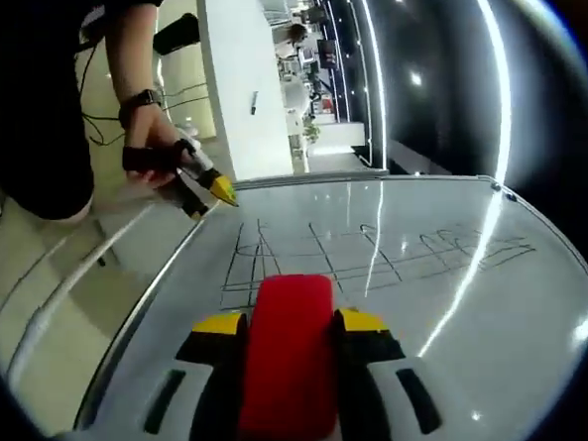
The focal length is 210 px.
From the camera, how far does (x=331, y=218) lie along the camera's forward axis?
0.796 ft

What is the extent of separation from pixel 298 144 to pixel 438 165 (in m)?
2.481

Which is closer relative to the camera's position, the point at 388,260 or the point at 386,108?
the point at 388,260

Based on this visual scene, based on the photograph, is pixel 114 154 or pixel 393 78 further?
pixel 393 78

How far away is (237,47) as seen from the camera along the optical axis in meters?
0.447

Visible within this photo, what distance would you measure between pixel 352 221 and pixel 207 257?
0.163 metres

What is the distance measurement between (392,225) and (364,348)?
0.173 meters

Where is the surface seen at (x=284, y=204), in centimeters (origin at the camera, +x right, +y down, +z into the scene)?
(-1.4, -2.2, 29.2)

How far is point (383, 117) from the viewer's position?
3.757 meters

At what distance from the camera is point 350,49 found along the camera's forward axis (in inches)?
174.33

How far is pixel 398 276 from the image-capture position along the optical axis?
0.491ft

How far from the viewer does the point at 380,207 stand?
0.836 ft

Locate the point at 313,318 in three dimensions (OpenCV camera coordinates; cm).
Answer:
(1.1, 5.2, 10.1)

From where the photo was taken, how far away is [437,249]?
16.9 centimetres

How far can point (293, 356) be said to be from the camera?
81 millimetres

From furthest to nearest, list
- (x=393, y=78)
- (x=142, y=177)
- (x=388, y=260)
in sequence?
(x=393, y=78) > (x=142, y=177) > (x=388, y=260)

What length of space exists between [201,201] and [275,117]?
2.823 ft
